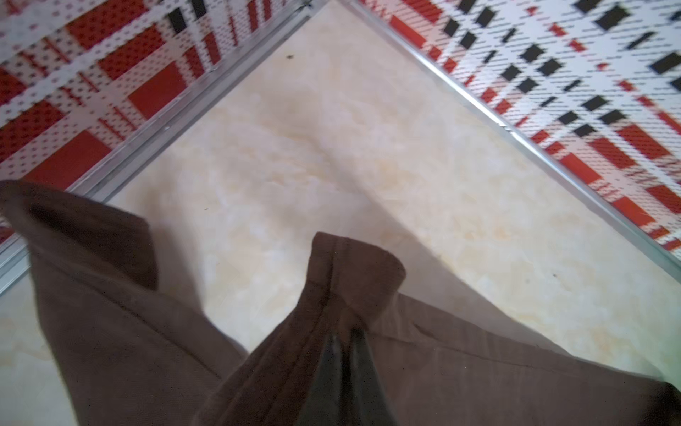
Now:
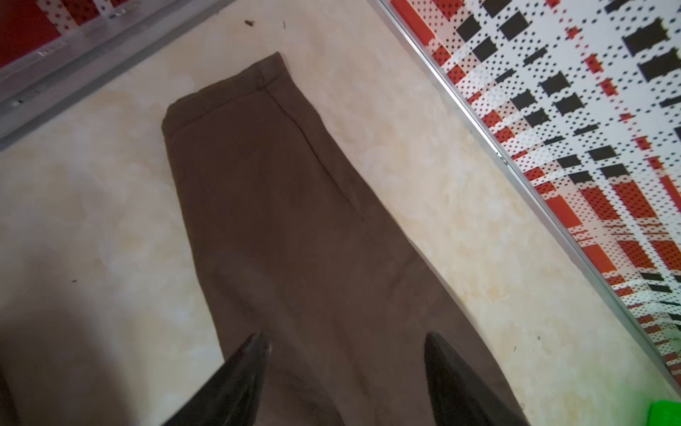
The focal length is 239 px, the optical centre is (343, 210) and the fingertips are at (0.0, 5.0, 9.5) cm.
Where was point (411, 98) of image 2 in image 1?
[411, 88]
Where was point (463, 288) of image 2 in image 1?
[467, 228]
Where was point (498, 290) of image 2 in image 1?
[504, 230]
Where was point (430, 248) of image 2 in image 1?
[433, 195]
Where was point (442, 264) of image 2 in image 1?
[445, 208]
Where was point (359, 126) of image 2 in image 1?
[369, 112]
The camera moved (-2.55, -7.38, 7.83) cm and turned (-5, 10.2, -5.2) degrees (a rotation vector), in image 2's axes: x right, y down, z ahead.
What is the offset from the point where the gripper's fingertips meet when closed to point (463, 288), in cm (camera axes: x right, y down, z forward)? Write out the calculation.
Match in image 1: (467, 228)
Lens distortion: small
With the camera's turn undone = (467, 228) rotated by (5, -10.2, 5.2) degrees = (416, 215)
Parallax in y = 215 - 288 = -73 px
Pixels from centre = 215 - 210 = 5 px
Depth = (focal length × move down - pixels from centre × move ahead) / parallax = (239 × (-7.38) - 5 × 7.83) / (-73) = (-1763.82 - 39.15) / (-73) = -1802.97 / (-73) = 24.7 cm
Right of the camera ≈ 12.4 cm
Down from the camera ≈ 7.5 cm
Offset = (right, down, depth) - fingertips = (12.4, 7.5, 24.7) - (0.0, 5.0, 9.5) = (12.4, 2.5, 15.2) cm
Would closing now pinch that exact spot? no
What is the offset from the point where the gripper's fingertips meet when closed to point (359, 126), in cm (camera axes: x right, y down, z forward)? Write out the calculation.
Match in image 1: (369, 112)
Lens distortion: small, but non-square pixels can throw off triangulation
Estimated depth ≈ 23.1 cm
Right of the camera ≈ 1.5 cm
Down from the camera ≈ -7.6 cm
Offset = (right, down, depth) - fingertips = (1.5, -7.6, 23.1) - (0.0, 5.0, 9.5) = (1.5, -12.6, 13.6) cm
Would closing now pinch that exact spot? no
